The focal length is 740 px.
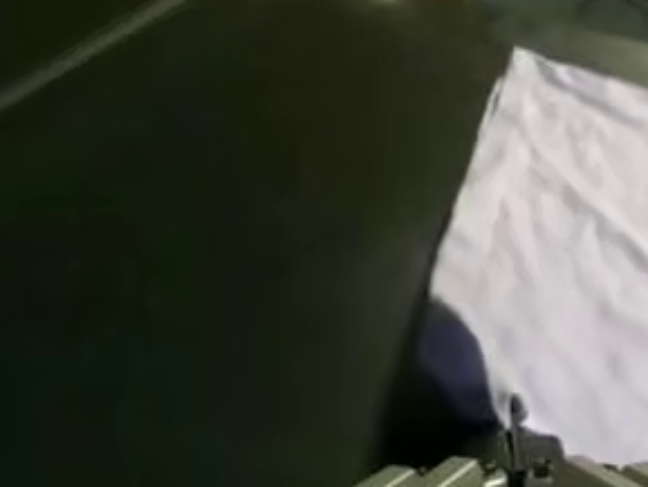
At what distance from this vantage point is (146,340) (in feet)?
0.962

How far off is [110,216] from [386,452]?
17.5cm

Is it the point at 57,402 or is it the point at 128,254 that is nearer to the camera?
the point at 57,402

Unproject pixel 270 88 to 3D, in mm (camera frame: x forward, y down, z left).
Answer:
(474, -95, 30)

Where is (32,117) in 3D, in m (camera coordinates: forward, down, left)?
(0.419, -0.064, 0.146)

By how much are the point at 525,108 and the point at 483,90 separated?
0.036 metres

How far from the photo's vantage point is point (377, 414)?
26.8cm

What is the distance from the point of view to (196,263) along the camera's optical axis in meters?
0.333

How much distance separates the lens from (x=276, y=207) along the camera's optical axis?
37.2 centimetres

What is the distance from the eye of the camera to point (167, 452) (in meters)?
0.252

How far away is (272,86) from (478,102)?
133 mm

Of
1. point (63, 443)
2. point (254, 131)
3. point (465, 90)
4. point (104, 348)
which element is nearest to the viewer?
point (63, 443)

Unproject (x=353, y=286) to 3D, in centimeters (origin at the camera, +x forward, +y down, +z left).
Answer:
(32.8, 1.9, -1.4)

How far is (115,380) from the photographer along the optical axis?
0.277m

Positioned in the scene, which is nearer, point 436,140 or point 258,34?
point 436,140

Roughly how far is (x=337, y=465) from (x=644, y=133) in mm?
335

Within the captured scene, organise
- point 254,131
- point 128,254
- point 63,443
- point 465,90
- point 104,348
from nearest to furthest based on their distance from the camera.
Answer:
point 63,443
point 104,348
point 128,254
point 254,131
point 465,90

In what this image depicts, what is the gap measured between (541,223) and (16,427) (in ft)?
0.812

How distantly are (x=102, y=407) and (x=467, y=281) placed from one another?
0.514 ft

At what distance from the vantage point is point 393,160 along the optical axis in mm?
419

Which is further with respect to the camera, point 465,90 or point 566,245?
point 465,90

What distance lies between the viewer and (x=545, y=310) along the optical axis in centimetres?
31.7

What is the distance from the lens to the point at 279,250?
34.5 cm
